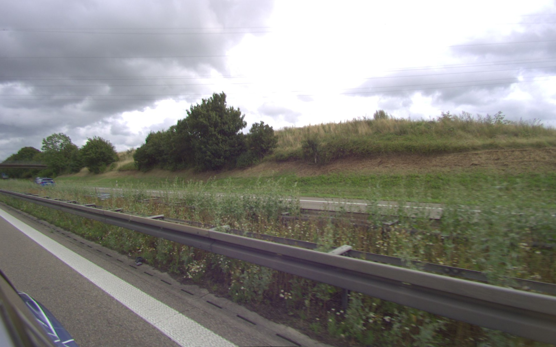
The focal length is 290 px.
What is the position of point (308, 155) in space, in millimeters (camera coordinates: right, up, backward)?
(3134, 1472, -26003)

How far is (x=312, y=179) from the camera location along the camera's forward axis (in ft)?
75.8

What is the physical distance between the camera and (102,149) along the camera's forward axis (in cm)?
6122

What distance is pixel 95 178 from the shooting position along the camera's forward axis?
196 feet

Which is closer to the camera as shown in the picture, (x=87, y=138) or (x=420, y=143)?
(x=420, y=143)

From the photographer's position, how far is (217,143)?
104 ft

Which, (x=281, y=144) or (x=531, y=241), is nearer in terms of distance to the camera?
(x=531, y=241)

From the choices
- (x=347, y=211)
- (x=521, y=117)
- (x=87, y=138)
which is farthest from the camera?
(x=87, y=138)

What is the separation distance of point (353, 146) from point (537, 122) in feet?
42.7

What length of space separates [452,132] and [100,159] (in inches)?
2535

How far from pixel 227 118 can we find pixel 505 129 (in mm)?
24732

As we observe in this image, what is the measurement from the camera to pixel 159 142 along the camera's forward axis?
138ft

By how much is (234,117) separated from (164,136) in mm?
15113

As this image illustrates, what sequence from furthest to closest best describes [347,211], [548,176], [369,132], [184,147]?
[184,147]
[369,132]
[548,176]
[347,211]

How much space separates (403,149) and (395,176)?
9.86 ft

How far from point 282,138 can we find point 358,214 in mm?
32104

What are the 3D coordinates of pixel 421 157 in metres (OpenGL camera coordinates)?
(10.12, 1.03, -19.82)

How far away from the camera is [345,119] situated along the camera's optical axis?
108 ft

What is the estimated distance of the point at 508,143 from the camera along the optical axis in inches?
676

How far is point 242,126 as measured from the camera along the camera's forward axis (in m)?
34.2

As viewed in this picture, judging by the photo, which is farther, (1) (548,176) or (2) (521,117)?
(2) (521,117)

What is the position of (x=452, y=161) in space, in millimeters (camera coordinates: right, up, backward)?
(11188, 695, -18083)

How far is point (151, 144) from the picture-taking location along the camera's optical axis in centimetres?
4263
